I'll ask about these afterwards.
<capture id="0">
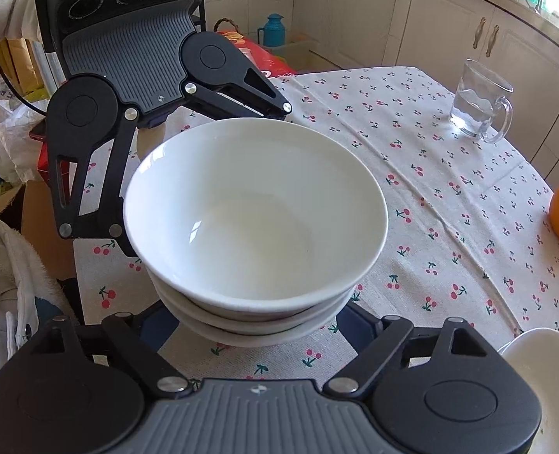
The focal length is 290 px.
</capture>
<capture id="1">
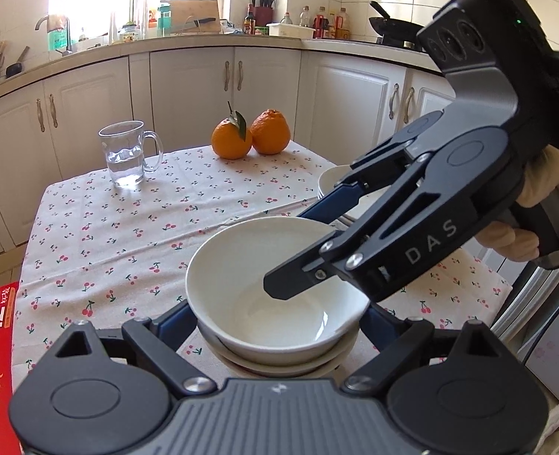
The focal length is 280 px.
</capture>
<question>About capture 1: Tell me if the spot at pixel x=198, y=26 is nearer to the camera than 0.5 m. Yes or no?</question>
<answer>no</answer>
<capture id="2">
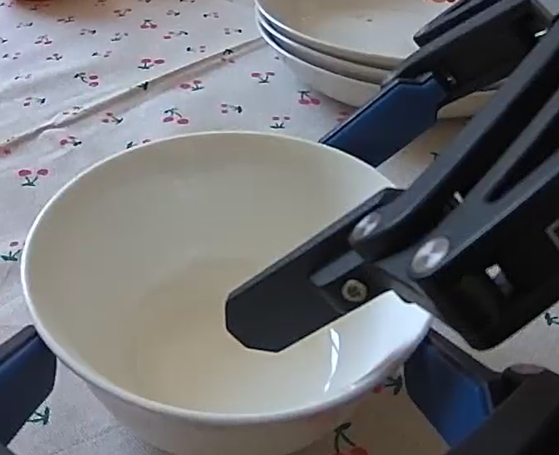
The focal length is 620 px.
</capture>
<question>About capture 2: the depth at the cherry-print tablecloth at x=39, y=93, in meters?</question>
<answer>0.333</answer>
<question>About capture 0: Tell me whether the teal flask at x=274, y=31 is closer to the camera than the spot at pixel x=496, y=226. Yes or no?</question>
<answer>no</answer>
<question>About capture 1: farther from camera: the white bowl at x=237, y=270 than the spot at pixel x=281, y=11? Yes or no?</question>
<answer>no</answer>
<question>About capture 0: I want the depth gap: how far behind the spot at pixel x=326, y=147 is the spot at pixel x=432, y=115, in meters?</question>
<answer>0.216</answer>
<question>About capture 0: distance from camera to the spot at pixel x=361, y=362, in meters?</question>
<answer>0.066</answer>
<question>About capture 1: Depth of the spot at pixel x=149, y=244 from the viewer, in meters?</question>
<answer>0.303</answer>
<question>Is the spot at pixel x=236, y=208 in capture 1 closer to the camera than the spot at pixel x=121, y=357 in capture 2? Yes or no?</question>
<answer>no</answer>
